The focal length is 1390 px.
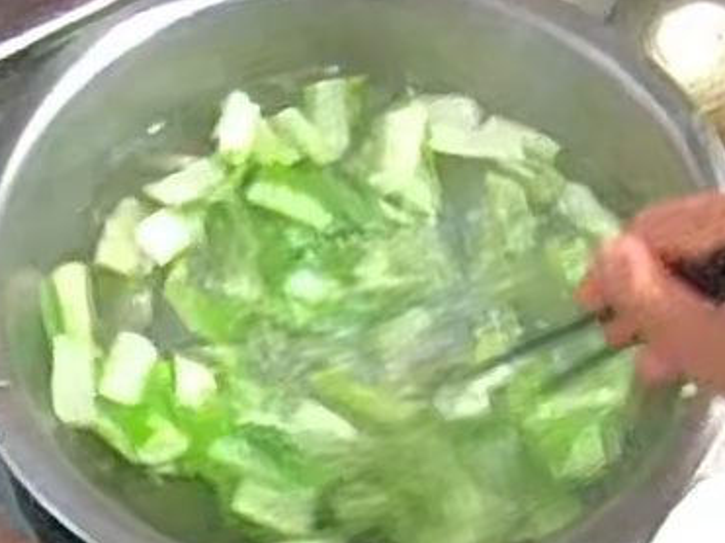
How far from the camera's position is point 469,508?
0.575 m

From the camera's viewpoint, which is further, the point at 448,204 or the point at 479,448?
the point at 448,204

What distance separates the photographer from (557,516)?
0.570 metres

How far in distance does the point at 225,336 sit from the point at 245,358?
0.014 metres

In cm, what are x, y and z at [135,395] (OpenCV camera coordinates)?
(-9.7, 5.3, 59.1)

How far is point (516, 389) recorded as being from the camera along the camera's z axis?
1.957 feet

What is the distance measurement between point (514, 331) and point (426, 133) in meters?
0.112

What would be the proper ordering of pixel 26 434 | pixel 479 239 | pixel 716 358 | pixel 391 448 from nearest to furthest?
pixel 716 358
pixel 26 434
pixel 391 448
pixel 479 239

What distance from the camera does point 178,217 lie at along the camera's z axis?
0.651 metres

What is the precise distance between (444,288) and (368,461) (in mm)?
99

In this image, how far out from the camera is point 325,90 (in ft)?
2.254

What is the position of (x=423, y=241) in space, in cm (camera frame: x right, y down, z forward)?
(2.8, -1.4, 65.2)

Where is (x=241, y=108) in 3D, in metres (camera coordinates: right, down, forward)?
(-0.059, -0.079, 0.678)

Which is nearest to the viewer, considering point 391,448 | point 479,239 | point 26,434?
point 26,434

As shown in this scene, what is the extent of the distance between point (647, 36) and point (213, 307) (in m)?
0.337

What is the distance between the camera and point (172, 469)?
57.9cm

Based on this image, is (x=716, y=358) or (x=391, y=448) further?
(x=391, y=448)

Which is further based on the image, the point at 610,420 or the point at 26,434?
the point at 610,420

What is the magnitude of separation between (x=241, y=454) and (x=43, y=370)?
93 mm

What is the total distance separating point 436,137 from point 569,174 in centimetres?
6.6

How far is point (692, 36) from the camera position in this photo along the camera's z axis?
820 millimetres

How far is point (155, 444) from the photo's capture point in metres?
0.583

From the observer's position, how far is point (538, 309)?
24.81 inches
